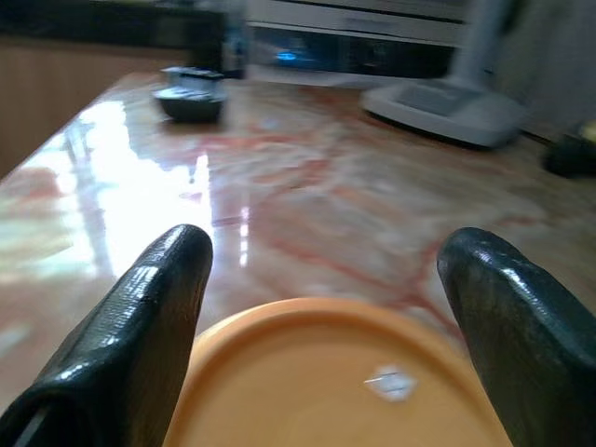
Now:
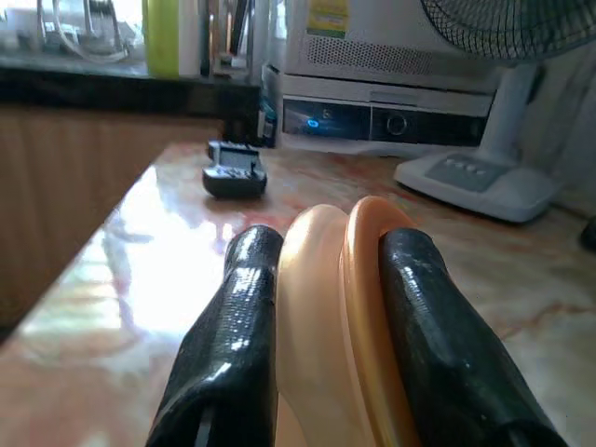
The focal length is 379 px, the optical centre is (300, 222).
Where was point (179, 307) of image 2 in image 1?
[122, 218]
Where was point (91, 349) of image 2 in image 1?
[26, 254]
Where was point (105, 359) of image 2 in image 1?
[40, 262]
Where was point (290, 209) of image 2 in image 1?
[249, 132]
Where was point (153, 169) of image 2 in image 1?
[108, 96]
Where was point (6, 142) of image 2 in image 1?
out of view
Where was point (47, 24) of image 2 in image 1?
out of view
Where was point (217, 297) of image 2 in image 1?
on the gripper
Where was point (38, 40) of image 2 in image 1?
out of view
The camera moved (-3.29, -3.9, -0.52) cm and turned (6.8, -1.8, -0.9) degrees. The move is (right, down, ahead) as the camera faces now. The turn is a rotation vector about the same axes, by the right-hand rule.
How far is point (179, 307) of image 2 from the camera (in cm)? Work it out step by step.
Match in image 1: (122, 218)
Lens distortion: small
With the camera's turn undone = (122, 218) rotated by (-6.8, 1.8, 0.9) degrees = (135, 260)
Shift in y = 260 - 307 = -47 px
Pixels from centre = 260 - 222 = 38 px
Depth = (focal length · move down - pixels from centre · move ahead) / shift = (379 · (-3.9) - 38 · (-0.52)) / (-47) = (-1478.1 - (-19.76)) / (-47) = -1458.34 / (-47) = 31.0 cm
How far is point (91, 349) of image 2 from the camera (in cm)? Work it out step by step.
Match in image 1: (26, 254)
Lens distortion: small
With the camera's turn undone = (26, 254) rotated by (-6.8, 1.8, 0.9) degrees = (39, 295)
Shift in y = 295 - 349 = -54 px
Pixels from centre = 295 - 222 = 73 px
Depth = (focal length · move down - pixels from centre · move ahead) / shift = (379 · (-3.9) - 73 · (-0.52)) / (-54) = (-1478.1 - (-37.96)) / (-54) = -1440.14 / (-54) = 26.7 cm
